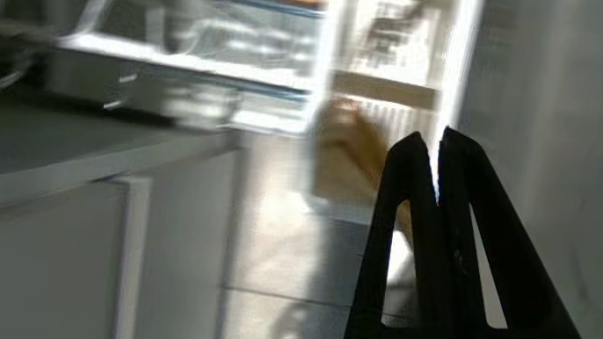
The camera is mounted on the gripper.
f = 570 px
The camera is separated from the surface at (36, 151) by 41.3 centimetres.
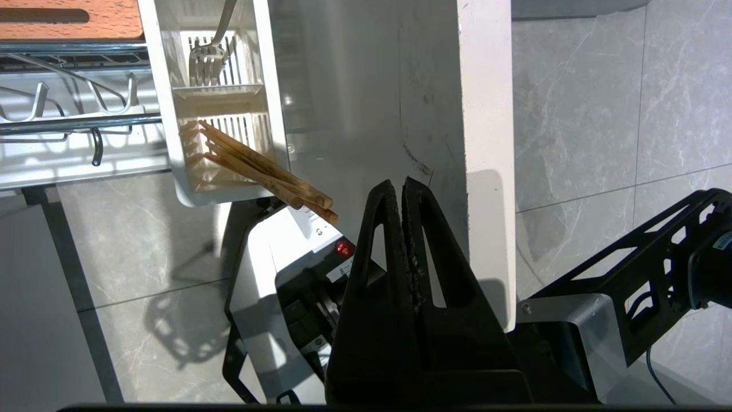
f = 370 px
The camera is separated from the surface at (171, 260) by 81.7 centimetres.
